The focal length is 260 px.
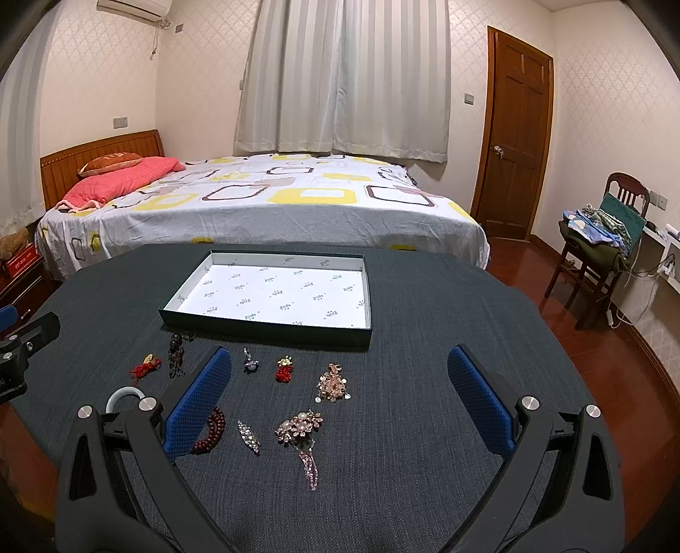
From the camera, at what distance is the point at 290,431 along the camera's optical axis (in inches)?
9.10

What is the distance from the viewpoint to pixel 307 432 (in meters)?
0.239

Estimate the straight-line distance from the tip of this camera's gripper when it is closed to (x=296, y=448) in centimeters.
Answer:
17.5

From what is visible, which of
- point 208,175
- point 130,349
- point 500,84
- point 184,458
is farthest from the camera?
point 500,84

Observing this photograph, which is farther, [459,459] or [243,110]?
[243,110]

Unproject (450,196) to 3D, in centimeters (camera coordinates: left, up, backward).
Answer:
(-95.3, 67.2, -206.2)

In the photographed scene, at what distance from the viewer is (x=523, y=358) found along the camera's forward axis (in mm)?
326

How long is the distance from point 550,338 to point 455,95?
207.0 centimetres

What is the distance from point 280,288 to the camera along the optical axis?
0.466 m

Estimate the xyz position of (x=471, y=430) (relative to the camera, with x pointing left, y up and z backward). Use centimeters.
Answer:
(-15.2, -18.0, -23.5)

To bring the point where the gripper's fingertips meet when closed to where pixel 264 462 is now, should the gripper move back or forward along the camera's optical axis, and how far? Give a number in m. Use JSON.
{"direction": "forward", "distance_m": 0.074}

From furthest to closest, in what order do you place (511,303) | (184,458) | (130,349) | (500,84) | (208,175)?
(500,84)
(208,175)
(511,303)
(130,349)
(184,458)

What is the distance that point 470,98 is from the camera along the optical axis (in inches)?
63.19

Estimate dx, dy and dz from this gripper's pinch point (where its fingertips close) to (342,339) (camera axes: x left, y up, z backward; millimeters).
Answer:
(-2, -51, -216)

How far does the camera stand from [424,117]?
167.8cm

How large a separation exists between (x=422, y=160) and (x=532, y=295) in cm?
132.4

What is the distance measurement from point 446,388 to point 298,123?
6.449 ft

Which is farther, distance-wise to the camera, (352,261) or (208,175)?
(208,175)

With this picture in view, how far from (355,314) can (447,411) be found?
0.208 meters

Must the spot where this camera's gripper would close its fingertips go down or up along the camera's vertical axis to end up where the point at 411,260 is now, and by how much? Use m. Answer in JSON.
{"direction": "up", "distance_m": 0.071}

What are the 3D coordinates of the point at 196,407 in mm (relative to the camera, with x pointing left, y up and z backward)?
(52, -48, -75)

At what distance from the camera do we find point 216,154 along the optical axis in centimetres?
188.7

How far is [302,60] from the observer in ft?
4.751

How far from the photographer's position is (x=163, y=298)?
42.2 cm

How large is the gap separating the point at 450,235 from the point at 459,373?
668 millimetres

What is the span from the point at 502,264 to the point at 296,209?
1.751 metres
